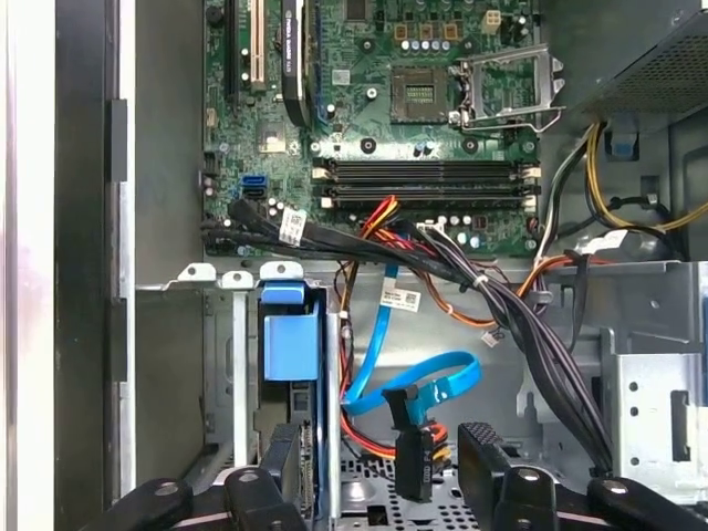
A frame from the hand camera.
<question>Locate a dark plug and estimate the distance from the camera (inches). If it isn't there, say 'unknown'.</question>
<answer>[415, 458], 6 inches</answer>
<question>I want to know how far the surface at [195, 410] is from the camera. I need it in inches. No need to be exact.</question>
<answer>12 inches.</answer>
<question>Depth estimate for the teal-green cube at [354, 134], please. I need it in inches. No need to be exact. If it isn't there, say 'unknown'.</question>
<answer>unknown</answer>
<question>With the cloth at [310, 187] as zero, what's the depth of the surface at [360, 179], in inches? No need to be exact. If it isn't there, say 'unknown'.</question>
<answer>unknown</answer>
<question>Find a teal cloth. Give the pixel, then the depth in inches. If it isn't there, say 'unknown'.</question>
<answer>unknown</answer>
